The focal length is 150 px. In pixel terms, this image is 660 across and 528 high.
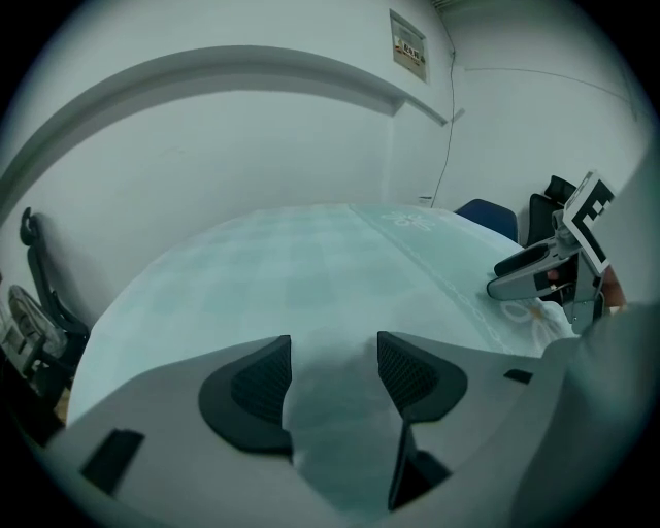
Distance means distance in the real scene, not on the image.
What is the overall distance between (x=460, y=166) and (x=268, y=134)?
1528 mm

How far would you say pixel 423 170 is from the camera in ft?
3.61

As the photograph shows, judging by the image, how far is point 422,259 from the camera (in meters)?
0.23

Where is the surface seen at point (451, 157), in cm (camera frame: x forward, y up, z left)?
(103.0, 93.7, -107.8)

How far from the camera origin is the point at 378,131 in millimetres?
878

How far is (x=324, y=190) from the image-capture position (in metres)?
0.91

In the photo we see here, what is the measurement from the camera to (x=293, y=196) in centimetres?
83.2

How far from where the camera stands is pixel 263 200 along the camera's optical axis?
0.76 metres

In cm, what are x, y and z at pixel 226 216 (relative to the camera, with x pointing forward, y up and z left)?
(68.8, 23.2, 53.0)

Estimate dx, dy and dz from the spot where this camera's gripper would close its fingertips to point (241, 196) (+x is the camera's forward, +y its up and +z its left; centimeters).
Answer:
(57.8, 38.2, 45.5)

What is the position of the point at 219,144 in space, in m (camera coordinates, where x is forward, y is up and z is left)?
(0.517, 0.532, 0.507)

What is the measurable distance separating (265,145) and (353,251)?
2.488 ft

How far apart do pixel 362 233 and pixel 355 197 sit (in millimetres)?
852

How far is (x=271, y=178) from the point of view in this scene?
724 mm

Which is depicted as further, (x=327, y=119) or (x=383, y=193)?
(x=383, y=193)

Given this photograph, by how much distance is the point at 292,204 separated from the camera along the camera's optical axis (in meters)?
0.85

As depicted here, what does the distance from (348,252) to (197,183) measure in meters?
0.79

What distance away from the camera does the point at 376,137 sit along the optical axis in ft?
2.94

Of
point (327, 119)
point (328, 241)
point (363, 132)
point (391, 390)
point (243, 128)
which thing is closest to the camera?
point (391, 390)

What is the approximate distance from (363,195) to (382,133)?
48.3cm

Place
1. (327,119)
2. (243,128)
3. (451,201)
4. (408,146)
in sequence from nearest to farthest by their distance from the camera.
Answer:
(243,128) < (327,119) < (408,146) < (451,201)

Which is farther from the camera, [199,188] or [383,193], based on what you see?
[383,193]

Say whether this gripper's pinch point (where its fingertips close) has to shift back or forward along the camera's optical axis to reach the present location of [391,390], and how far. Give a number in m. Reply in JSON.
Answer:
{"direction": "back", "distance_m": 0.038}

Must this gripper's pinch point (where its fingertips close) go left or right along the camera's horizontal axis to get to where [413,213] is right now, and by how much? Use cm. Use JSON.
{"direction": "right", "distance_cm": 25.5}

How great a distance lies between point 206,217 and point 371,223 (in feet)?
2.54

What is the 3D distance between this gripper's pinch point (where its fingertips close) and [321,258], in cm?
13.4

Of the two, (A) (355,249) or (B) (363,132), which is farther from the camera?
(B) (363,132)
